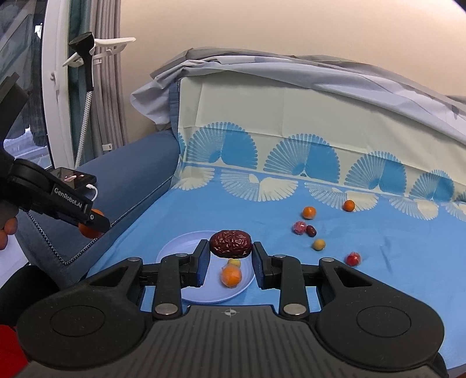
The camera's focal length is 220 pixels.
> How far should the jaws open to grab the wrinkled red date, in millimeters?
19mm
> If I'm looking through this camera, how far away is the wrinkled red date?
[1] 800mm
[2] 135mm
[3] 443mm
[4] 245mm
2
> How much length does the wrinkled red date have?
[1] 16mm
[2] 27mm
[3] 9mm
2
